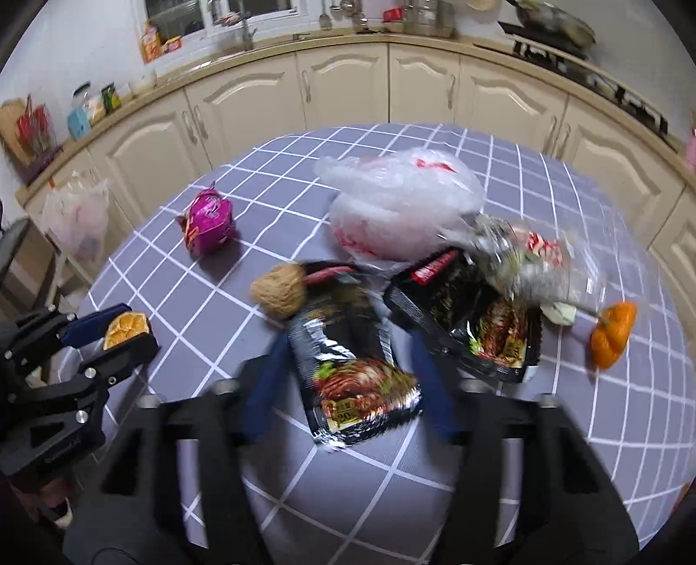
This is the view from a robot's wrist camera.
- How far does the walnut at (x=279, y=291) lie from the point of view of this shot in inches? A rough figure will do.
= 5
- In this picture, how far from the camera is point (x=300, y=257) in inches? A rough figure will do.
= 6
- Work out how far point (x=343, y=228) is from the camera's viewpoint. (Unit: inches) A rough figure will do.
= 6
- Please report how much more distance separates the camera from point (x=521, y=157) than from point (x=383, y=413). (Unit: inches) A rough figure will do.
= 5
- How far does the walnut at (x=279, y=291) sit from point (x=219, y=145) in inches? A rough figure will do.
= 39
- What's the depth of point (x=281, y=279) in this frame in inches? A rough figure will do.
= 5
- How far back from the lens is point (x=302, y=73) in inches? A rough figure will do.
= 32
